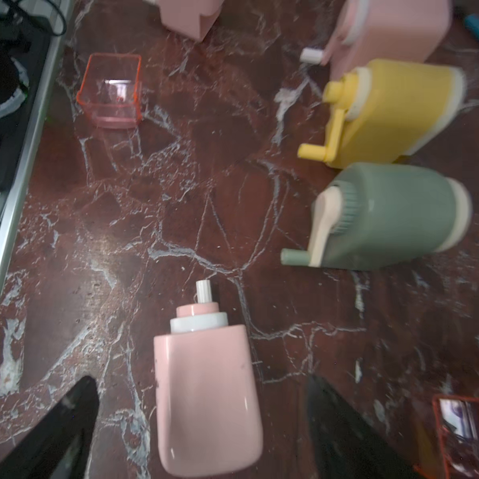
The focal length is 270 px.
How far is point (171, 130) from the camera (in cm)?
27.4
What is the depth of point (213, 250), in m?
0.240
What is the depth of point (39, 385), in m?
0.210
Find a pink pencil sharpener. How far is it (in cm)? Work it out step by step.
Location: (206, 394)
Endpoints: (156, 384), (253, 372)
Span in pixels = sqrt((253 - 156)**2 + (384 - 372)**2) = 98 px
Real span ~ 5.2 cm
Distance from the camera = focal length * real span / span in pixels = 270 * 5.2 / 98 = 14.3 cm
